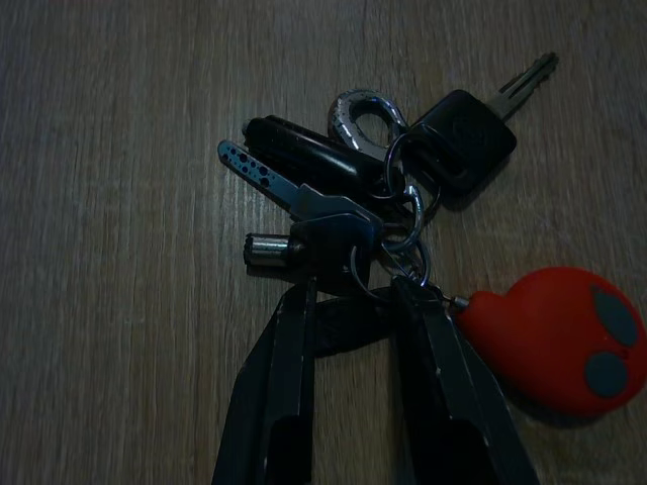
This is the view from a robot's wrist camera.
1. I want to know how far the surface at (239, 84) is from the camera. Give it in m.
0.133m.
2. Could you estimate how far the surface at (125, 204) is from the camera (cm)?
11.9cm.
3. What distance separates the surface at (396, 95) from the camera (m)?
0.136m.
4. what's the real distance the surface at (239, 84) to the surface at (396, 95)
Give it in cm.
5.2cm.
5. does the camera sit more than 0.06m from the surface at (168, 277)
Yep.
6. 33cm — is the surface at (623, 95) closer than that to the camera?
Yep.
